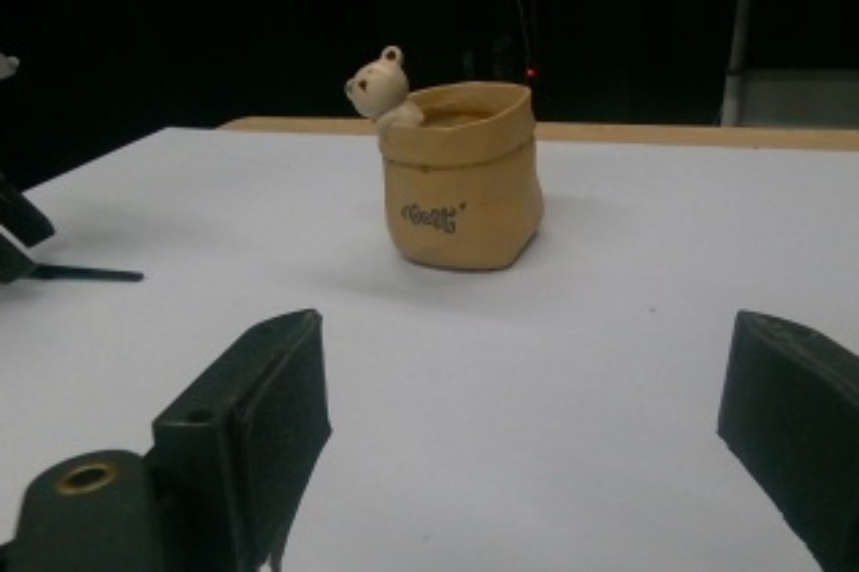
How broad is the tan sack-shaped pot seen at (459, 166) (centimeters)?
7.5 cm.
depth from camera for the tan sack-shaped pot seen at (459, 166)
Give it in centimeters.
26.9 cm.
